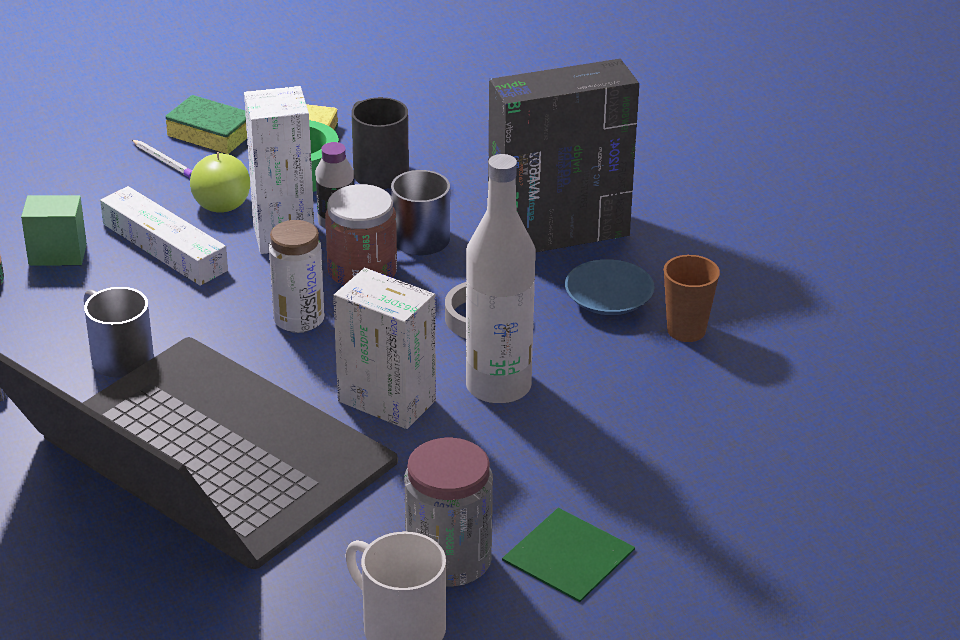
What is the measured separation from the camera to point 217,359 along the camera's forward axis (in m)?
2.36

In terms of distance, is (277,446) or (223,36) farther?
(223,36)

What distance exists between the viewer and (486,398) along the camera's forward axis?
91.21 inches

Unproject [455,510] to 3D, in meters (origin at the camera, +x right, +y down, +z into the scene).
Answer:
(-0.024, 0.188, 2.010)

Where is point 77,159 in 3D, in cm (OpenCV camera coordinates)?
(-53.9, -21.5, 272.3)

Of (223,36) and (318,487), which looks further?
(223,36)

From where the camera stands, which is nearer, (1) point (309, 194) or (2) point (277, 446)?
(2) point (277, 446)

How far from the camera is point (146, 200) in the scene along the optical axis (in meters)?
2.58

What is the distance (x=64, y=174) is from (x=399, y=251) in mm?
481

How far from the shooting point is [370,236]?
2.44 metres

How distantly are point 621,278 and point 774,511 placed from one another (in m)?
0.44

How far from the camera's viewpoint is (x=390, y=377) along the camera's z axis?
2.25 metres

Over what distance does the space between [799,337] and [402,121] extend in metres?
0.59

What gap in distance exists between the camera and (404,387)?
2.24 m

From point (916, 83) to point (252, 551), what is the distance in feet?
4.29

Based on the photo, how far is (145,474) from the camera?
2.05 metres

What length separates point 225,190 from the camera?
258.0cm
